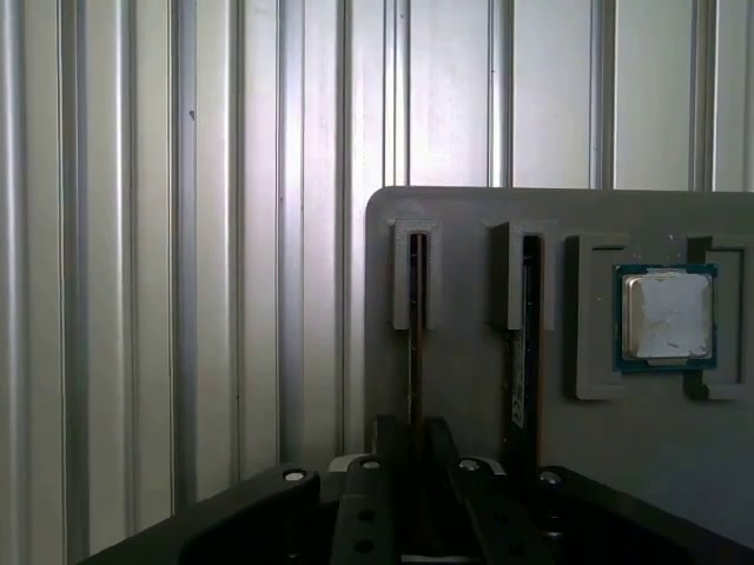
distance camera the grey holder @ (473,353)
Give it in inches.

6.6

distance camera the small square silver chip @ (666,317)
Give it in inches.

6.2

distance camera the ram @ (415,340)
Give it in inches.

5.9

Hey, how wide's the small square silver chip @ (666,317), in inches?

1.3

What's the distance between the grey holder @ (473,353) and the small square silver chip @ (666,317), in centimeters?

6.7

